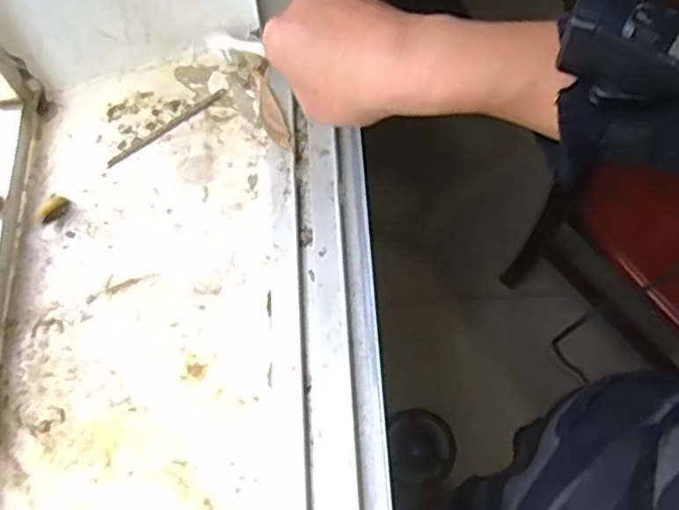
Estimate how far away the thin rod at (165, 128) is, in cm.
54.8
